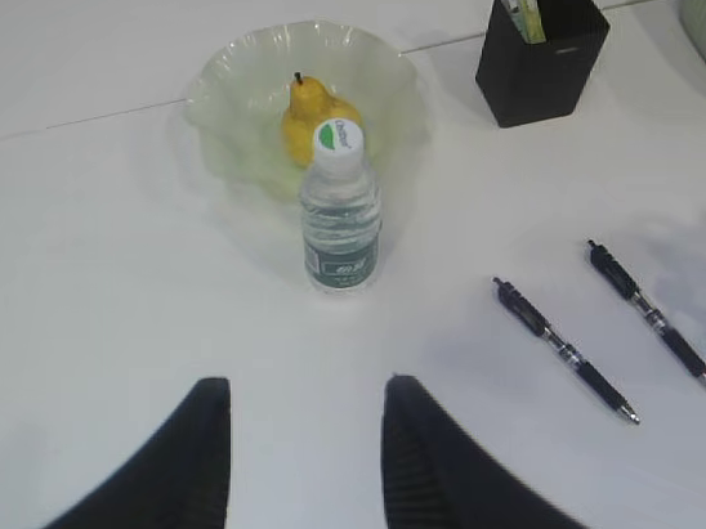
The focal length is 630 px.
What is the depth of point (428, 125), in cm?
62.0
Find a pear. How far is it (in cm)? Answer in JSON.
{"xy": [312, 106], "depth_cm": 54.0}
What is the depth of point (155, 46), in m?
0.70
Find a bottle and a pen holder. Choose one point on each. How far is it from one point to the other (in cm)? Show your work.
Bottle: pixel (340, 192), depth ≈ 41.0 cm
Pen holder: pixel (530, 83), depth ≈ 56.2 cm
Offset in the image plane ≈ 20.9 cm
Depth offset = 56.2 − 41.0 = 15.2 cm
Total distance = √(offset in the image plane² + depth offset²) = √(20.9² + 15.2²) = 25.8 cm
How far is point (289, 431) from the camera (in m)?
0.47
